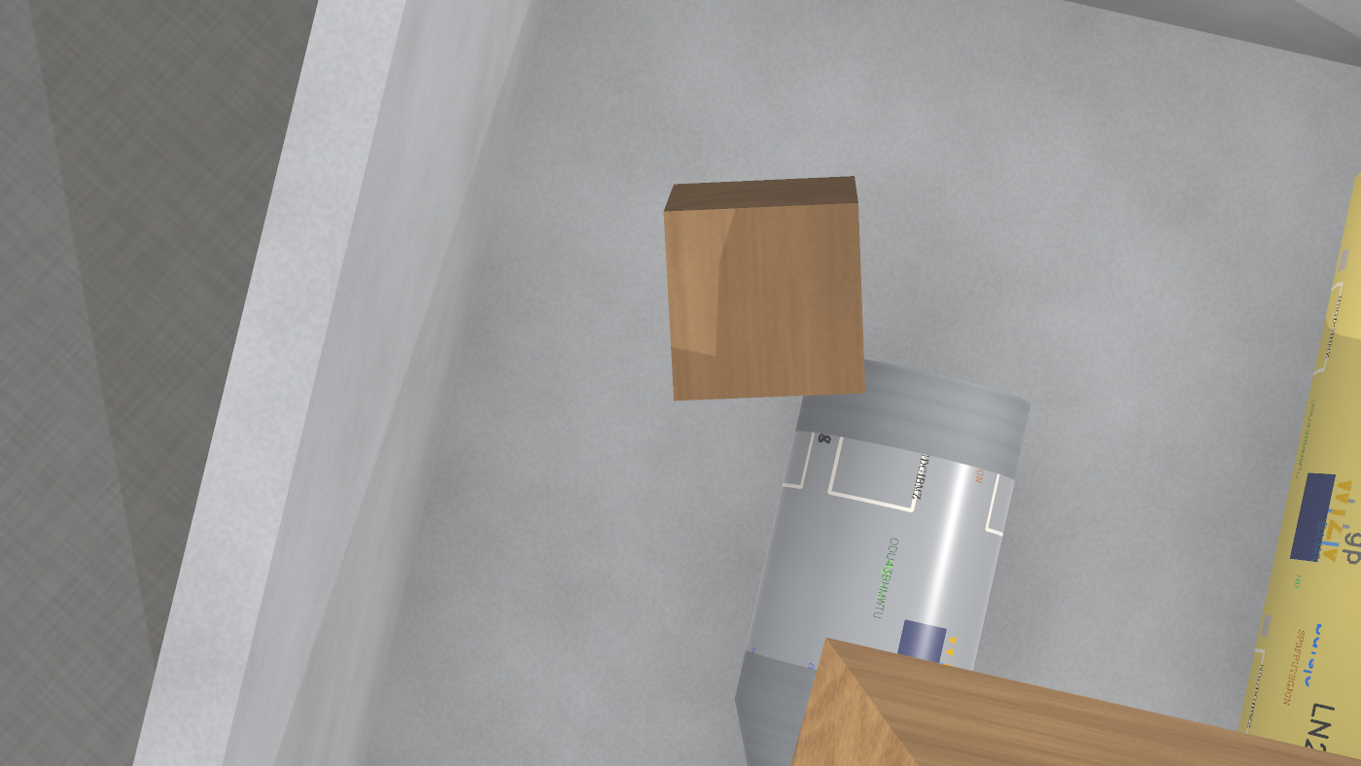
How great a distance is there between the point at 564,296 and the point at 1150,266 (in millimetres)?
119

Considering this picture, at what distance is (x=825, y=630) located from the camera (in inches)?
17.50

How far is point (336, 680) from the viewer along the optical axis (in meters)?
0.414

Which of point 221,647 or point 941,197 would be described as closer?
point 221,647

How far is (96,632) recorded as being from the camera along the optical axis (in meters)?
0.489

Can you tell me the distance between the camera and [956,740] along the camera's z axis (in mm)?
343

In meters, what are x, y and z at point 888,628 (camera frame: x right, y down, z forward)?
(0.038, 0.045, 0.443)

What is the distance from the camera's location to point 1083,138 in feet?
1.615

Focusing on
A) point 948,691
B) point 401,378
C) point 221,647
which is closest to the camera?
point 221,647

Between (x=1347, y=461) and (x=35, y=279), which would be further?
(x=35, y=279)

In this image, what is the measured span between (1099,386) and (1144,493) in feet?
0.077

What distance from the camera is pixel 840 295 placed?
419 millimetres

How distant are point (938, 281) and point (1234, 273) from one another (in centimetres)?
6.0

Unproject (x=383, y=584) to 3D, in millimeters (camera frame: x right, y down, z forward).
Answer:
(-55, 37, 449)

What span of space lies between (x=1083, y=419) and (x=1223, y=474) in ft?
0.099

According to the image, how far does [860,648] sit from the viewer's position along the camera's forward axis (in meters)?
0.386

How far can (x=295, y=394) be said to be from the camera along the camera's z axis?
32.2cm
